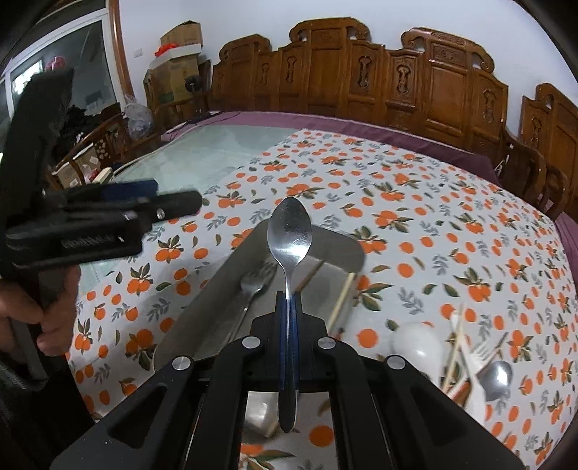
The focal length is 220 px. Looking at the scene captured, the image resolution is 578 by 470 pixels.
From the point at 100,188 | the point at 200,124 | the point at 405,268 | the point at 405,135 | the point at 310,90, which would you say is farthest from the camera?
the point at 200,124

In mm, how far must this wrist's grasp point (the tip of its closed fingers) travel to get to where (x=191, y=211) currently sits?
93

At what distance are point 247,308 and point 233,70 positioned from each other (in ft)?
6.022

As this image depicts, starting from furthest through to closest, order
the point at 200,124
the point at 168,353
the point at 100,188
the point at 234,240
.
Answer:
the point at 200,124 > the point at 234,240 > the point at 168,353 > the point at 100,188

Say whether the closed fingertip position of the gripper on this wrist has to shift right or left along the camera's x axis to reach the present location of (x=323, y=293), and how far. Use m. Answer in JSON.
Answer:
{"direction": "right", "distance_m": 0.038}

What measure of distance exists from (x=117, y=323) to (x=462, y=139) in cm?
137.8

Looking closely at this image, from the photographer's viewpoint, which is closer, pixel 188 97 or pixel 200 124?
pixel 200 124

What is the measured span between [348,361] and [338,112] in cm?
132.8

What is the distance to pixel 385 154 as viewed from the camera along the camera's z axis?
0.478 m

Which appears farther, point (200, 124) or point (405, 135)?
point (200, 124)

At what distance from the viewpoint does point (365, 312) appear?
21.6cm

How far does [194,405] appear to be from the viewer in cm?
5.7

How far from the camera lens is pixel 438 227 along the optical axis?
29.2 centimetres

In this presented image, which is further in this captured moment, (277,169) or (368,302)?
(277,169)

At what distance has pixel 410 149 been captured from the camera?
761mm

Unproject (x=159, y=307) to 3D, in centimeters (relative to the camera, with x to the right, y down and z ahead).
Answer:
(-16.2, 8.0, 23.9)

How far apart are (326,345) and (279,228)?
8.3cm

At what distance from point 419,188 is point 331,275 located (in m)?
0.276

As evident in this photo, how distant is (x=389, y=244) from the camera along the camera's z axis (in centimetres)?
27.8

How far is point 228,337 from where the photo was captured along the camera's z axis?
208 mm

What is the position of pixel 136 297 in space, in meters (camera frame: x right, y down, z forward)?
(-0.208, 0.073, 0.250)

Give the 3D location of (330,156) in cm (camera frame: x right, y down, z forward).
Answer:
(9.9, -20.2, 47.8)

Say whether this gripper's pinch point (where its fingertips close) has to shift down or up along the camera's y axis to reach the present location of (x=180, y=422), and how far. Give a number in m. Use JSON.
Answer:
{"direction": "down", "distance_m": 0.017}

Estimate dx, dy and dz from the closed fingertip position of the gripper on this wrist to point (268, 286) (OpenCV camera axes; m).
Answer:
(-0.023, 0.011, 0.120)

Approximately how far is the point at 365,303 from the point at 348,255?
5.6 centimetres

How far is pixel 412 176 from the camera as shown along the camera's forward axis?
400mm

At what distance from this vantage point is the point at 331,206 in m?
0.341
